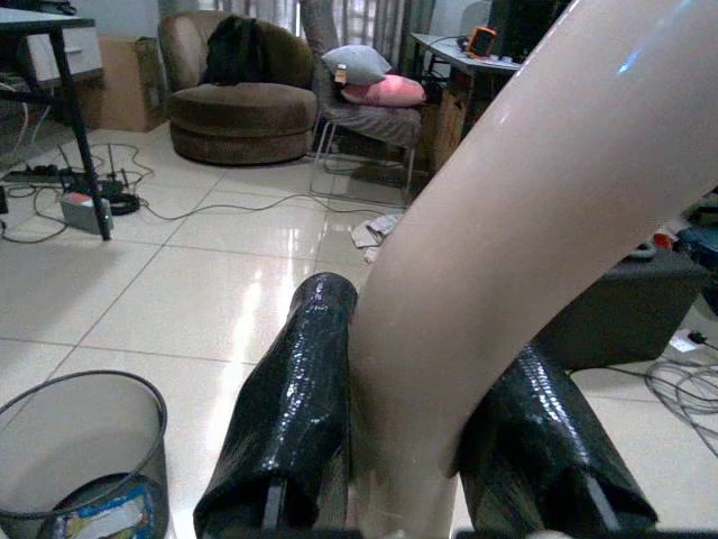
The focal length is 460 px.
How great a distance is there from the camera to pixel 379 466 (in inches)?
2.81

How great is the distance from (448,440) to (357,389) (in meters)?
0.016

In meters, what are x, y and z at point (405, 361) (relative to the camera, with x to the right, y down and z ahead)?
(0.006, 0.013, 0.062)

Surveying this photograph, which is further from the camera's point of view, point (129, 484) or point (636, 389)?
point (636, 389)

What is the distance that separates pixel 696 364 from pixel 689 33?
1.497m

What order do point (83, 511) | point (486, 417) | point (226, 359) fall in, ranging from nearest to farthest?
point (486, 417)
point (83, 511)
point (226, 359)

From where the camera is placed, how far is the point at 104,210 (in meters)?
1.428

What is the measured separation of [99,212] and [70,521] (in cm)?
103.7

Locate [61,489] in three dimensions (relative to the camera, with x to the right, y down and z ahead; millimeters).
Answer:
(-495, 369, 752)

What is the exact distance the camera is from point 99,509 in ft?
2.036

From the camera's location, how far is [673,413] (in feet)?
3.580

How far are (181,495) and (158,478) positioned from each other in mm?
144

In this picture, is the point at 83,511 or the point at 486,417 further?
the point at 83,511

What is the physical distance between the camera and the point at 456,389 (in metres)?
0.061

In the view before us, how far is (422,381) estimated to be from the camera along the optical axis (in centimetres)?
6.2

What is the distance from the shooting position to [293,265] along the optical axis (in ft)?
4.765

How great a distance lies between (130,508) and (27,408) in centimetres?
20.7

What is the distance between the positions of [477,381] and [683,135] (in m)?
0.053

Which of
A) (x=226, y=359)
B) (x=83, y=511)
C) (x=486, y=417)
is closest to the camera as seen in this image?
(x=486, y=417)

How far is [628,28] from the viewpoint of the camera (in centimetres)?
7.1

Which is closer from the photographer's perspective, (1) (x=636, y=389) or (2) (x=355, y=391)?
(2) (x=355, y=391)

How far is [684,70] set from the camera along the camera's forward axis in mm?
69

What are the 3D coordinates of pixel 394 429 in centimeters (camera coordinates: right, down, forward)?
(0.5, 2.4, 6.7)
